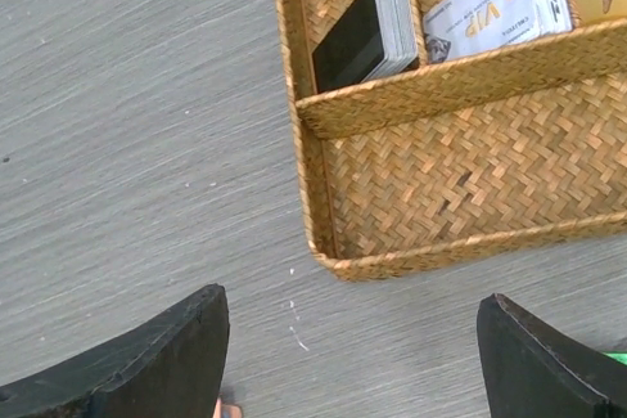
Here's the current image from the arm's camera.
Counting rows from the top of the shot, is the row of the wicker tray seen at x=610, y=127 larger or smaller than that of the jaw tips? smaller
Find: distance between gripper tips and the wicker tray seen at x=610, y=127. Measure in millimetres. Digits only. 260
